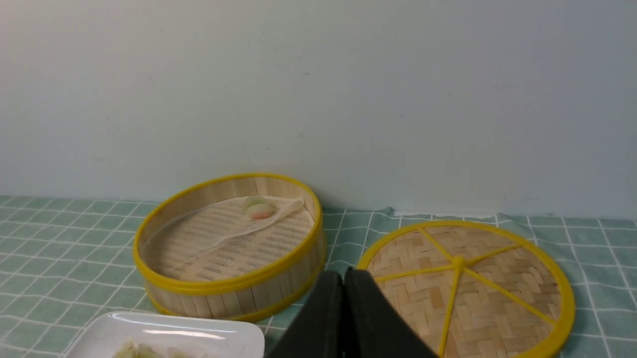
3D dist the point at (186, 49) to the point at (386, 32) ... 0.289 metres.
the point at (186, 49) depth estimate ... 0.651 metres.
the point at (469, 221) range from camera ... 0.661 metres.
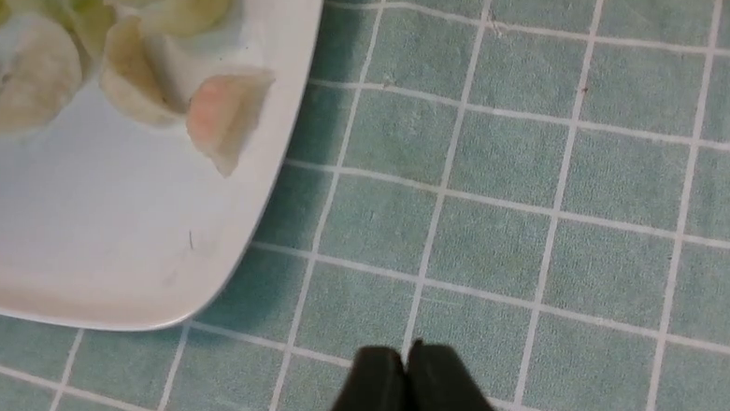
3D dist the point at (702, 64) to the point at (603, 63) ... 0.039 metres.
the point at (203, 83) depth estimate ... 0.395 metres.
the point at (603, 63) range from camera ... 0.357 metres.
